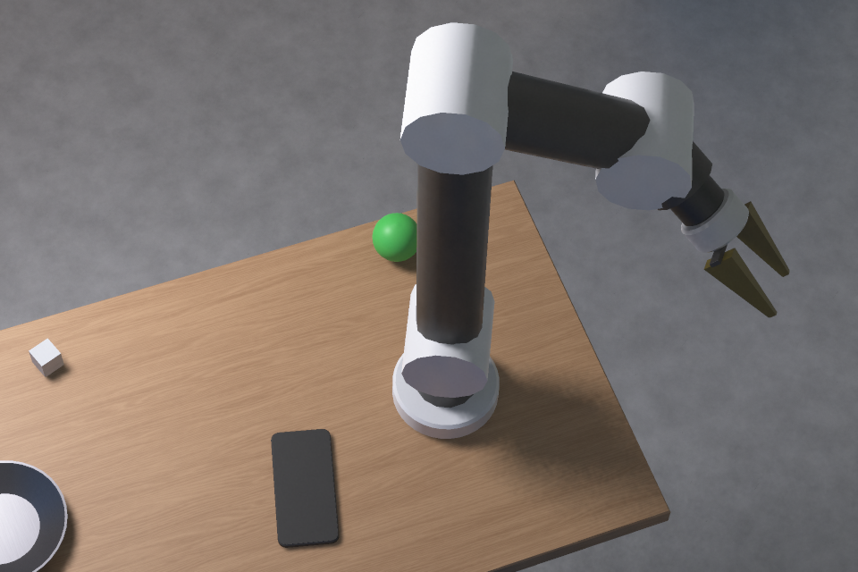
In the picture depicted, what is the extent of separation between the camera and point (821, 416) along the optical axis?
3.39m

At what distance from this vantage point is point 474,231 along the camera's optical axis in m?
2.09

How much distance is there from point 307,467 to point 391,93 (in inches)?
58.14

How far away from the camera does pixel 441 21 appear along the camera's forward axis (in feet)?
12.64

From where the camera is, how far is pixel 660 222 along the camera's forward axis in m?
3.60

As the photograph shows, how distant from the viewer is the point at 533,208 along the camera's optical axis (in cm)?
361.7

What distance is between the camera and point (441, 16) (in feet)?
12.67

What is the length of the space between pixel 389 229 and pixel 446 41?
25.65 inches

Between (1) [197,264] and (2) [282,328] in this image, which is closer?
(2) [282,328]

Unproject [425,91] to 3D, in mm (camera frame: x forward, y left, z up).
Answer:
(1894, 3, 196)

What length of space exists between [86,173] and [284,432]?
1.35 metres

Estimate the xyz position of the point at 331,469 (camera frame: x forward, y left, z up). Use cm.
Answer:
(241.5, 12.6, -23.6)

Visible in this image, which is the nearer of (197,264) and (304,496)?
(304,496)

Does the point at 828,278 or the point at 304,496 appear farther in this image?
the point at 828,278

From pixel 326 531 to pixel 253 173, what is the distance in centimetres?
139.6

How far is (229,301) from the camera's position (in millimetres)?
2553

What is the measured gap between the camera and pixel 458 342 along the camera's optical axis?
2295 millimetres

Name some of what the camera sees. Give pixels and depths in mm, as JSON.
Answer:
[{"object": "cube", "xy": [46, 357], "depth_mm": 2467}]
